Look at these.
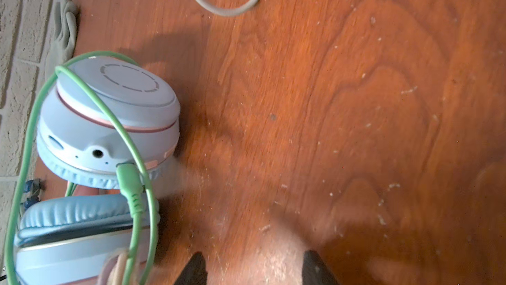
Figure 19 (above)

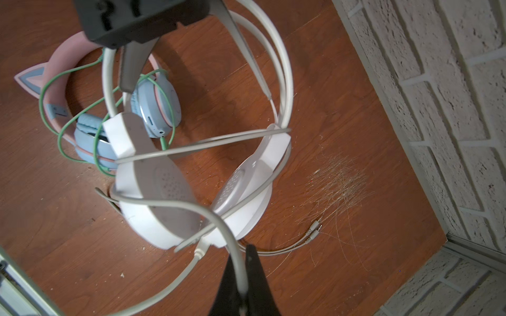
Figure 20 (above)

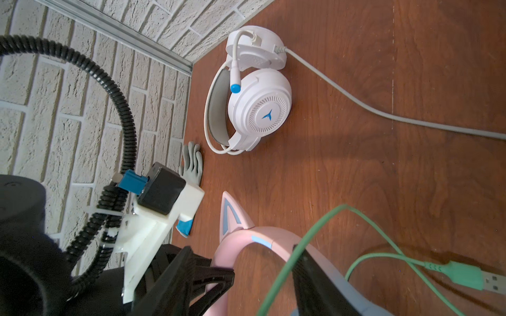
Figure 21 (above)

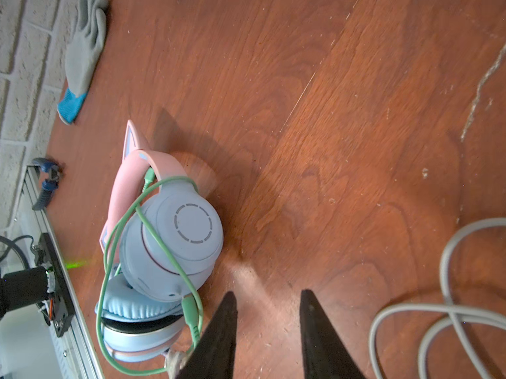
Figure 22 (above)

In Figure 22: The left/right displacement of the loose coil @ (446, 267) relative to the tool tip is 10.6 cm to the right.
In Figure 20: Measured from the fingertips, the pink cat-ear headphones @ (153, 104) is 21.3 cm away.
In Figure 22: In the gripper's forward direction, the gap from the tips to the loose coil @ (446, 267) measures 3.1 cm.
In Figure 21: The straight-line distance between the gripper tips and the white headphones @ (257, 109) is 18.1 cm.
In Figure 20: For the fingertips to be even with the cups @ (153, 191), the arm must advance 6.4 cm.
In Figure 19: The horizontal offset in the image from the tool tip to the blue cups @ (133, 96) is 6.5 cm to the left.
